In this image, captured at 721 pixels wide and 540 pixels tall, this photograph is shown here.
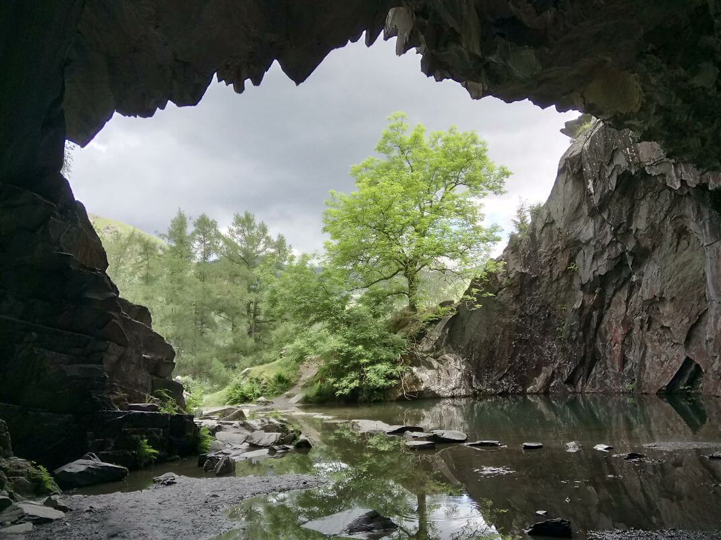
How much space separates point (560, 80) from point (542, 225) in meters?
13.5

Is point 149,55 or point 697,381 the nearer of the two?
point 149,55

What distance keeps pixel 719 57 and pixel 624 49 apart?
4.79ft

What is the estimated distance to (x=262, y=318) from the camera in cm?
2759

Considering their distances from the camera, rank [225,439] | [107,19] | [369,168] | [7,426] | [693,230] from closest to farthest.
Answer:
[7,426], [107,19], [225,439], [693,230], [369,168]

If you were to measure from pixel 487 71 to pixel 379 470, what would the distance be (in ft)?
24.7

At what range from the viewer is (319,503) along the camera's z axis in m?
5.18

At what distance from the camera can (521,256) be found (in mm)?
22445

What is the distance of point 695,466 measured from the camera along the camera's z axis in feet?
19.0

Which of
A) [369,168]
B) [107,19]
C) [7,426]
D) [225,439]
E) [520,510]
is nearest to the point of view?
[520,510]

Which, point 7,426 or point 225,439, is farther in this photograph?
point 225,439

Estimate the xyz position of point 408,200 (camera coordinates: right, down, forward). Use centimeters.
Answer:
(222, -321, 2142)

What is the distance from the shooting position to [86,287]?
8283mm

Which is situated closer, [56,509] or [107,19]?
[56,509]

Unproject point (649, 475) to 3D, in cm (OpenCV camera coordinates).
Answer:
(345, 245, 548)

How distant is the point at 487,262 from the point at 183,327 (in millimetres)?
15719

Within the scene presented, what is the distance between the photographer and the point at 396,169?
23.7 meters

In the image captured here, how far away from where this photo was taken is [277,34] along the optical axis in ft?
29.4

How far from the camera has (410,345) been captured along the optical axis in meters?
21.5

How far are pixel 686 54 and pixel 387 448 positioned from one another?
8736mm

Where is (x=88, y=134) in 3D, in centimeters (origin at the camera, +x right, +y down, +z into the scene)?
(-602, -301, 1054)

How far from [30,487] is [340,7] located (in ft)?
29.0

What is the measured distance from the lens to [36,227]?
769 centimetres
